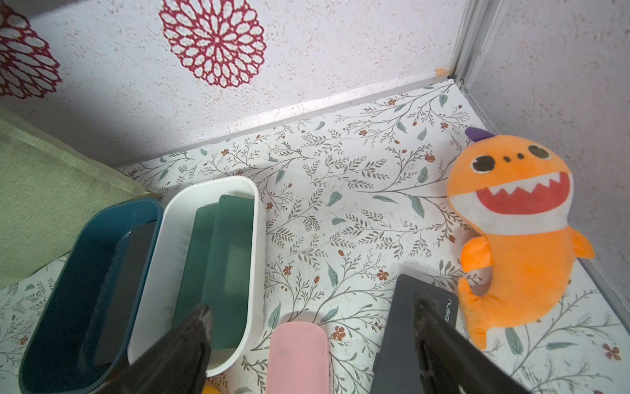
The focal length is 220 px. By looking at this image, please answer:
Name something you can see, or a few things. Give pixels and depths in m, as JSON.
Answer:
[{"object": "white bin", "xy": [258, 238], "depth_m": 0.311}, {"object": "blue bin", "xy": [85, 231], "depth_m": 0.383}]

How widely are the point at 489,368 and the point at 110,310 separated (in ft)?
1.521

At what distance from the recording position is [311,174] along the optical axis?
1.355 ft

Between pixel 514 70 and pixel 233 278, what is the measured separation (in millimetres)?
541

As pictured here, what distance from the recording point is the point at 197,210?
15.31 inches

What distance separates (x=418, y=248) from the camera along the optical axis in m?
0.313

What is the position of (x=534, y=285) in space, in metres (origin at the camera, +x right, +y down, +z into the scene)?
(0.226, 0.088, 0.224)

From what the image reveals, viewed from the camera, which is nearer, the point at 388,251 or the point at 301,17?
the point at 388,251

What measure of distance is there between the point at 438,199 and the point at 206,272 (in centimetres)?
35.3

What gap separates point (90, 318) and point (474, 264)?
574mm

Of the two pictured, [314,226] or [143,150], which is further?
[143,150]

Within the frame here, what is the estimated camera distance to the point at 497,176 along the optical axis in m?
0.247

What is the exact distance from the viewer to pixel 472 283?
0.916 ft

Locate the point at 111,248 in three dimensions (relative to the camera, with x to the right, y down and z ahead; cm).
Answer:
(-37.5, 9.6, 40.9)

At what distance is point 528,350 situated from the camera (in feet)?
0.789

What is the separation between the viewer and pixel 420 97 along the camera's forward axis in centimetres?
44.4

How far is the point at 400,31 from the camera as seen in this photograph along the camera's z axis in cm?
42.0

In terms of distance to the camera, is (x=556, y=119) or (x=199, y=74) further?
(x=199, y=74)
